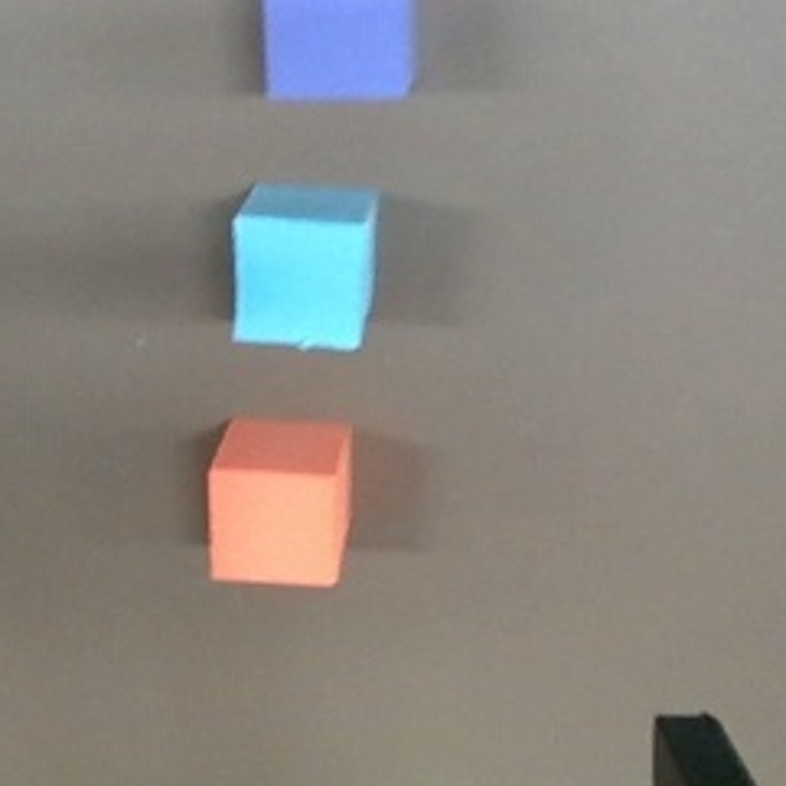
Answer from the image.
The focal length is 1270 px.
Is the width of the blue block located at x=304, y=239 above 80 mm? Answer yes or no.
no
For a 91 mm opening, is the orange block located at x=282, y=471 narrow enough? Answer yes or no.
yes
